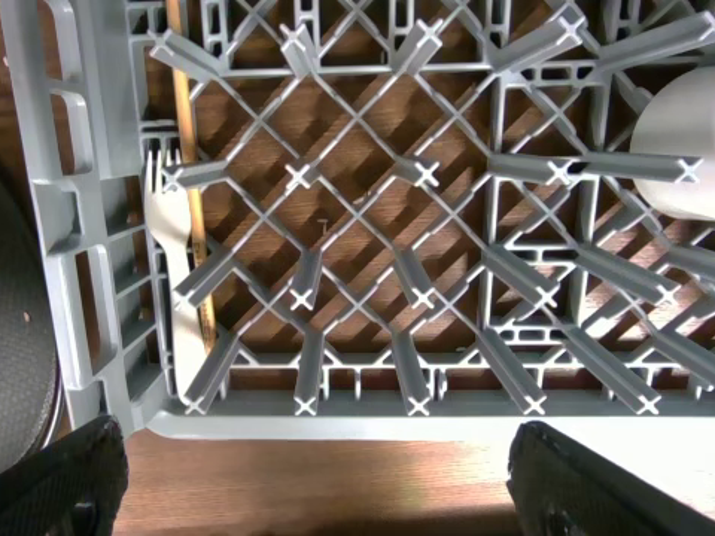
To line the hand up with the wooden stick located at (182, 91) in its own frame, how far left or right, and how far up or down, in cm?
left 7.5 centimetres; up 4.9 centimetres
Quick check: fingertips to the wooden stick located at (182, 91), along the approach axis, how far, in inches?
8.1 inches
